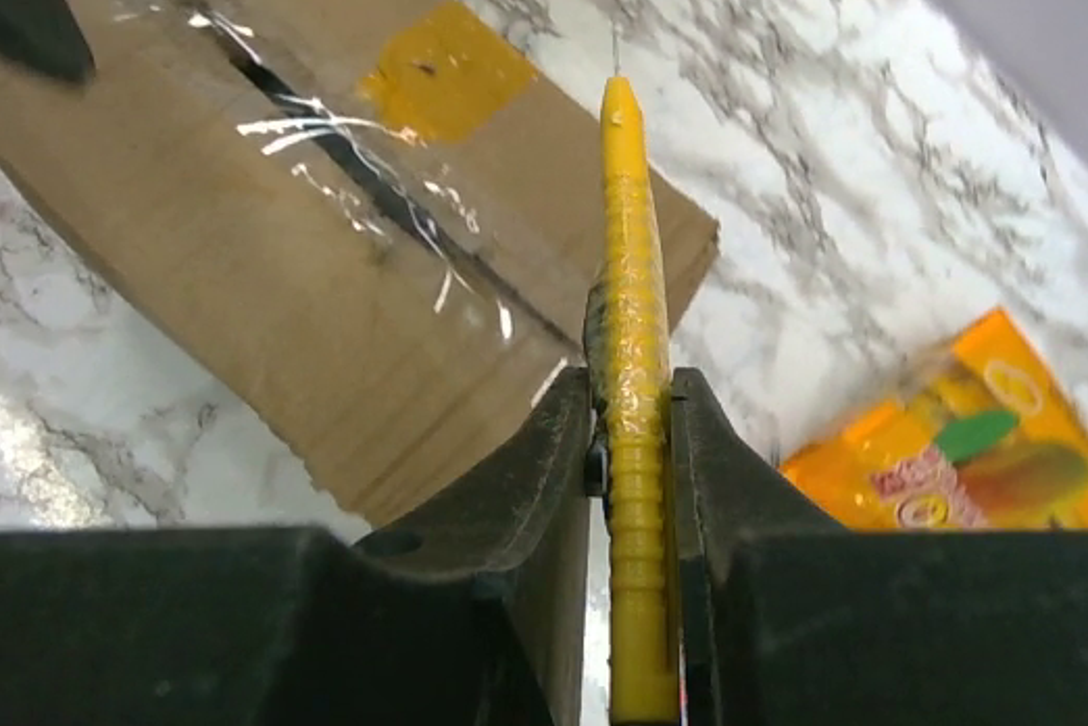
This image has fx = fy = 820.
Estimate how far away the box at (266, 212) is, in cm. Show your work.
Actual span ≈ 15.9 cm
Opposite edges: (159, 324), (462, 8)
Span in the image = √((462 − 159)² + (324 − 8)²) = 438 px
Distance from the camera = focal length × actual span ÷ span in the image = 820 × 15.9 ÷ 438 = 29.8 cm
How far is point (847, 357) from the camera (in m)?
0.507
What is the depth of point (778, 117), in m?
0.568
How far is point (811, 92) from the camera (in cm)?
58.3
